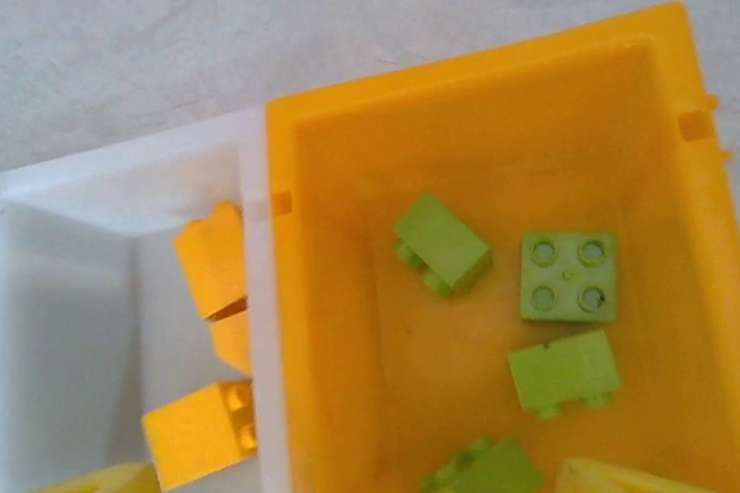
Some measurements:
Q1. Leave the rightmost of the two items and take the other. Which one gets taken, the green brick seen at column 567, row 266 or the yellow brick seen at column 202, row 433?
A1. the yellow brick

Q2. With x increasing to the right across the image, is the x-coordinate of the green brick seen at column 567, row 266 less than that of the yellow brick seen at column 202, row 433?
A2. no

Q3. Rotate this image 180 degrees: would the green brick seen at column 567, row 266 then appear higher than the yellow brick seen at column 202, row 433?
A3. no

